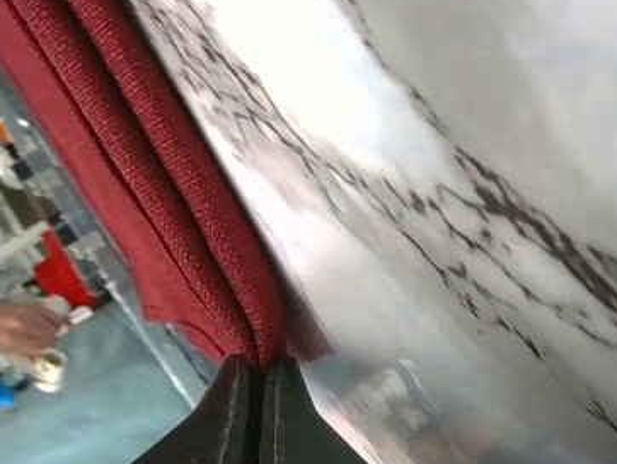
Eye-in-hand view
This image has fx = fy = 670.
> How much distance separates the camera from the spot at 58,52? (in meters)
The camera is 0.118 meters from the spot at 58,52.
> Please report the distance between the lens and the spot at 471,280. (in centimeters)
It's 7.2 centimeters away.
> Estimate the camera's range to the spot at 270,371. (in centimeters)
The camera is 13.2 centimeters from the spot at 270,371.
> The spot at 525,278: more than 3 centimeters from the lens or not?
Yes.
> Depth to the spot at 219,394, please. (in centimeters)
About 11.6 centimeters from the camera.
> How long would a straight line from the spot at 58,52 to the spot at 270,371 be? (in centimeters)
It's about 7.1 centimeters.
